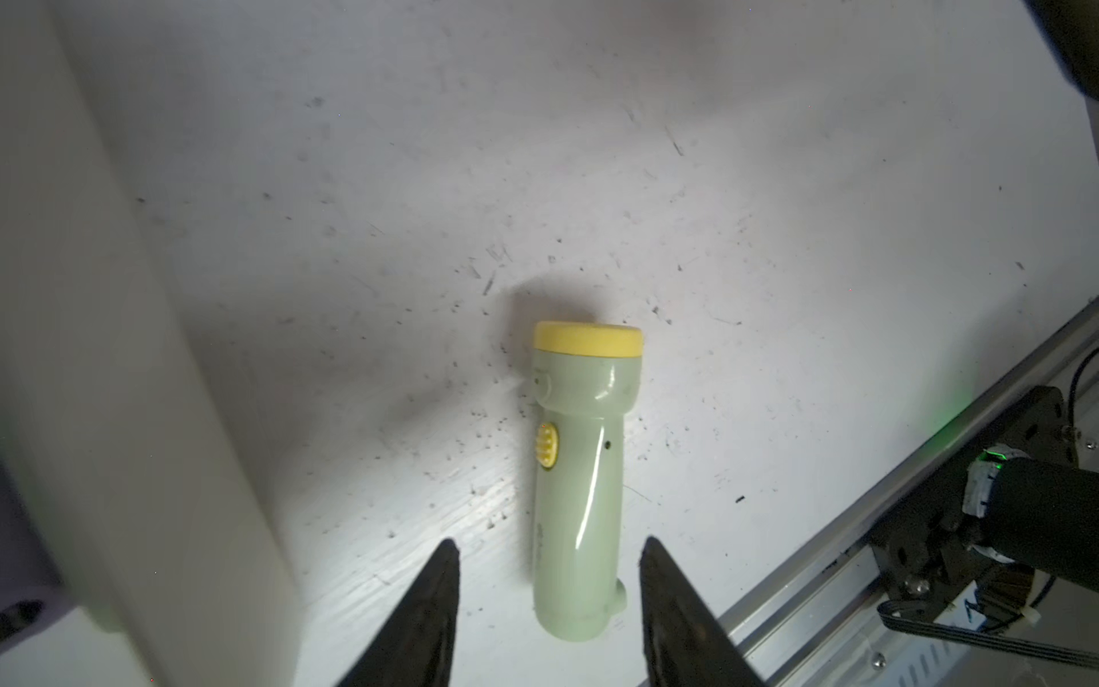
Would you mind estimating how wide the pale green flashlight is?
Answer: 3.5 cm
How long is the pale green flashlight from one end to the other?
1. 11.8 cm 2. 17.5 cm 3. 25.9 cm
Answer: 1
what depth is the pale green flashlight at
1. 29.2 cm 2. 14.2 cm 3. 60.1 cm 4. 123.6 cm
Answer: 2
